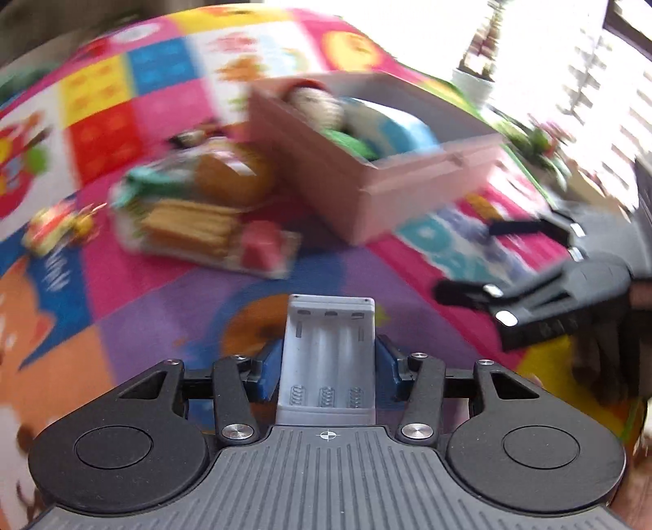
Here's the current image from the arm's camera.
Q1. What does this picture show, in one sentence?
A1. A black and grey gripper holds an empty pale plastic battery holder above a colourful patterned cloth, with a pink box, a clear package and another black gripper nearby.

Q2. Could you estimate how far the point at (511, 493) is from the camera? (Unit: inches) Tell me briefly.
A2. That's 1.5 inches.

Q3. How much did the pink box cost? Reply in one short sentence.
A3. The photo can't tell us what the box cost.

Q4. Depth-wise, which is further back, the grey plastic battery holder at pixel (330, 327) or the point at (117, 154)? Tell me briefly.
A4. Probably the point at (117, 154).

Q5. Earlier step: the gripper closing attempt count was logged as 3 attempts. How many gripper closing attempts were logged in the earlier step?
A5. 3 attempts

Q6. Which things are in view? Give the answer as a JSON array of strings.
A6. ["battery holder", "pink box", "clear plastic package", "small red and yellow object", "colourful patterned cloth", "black and grey gripper", "second black gripper", "potted plant"]

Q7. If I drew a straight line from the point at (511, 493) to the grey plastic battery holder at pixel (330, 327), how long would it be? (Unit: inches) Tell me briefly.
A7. The distance is about 4.2 inches.

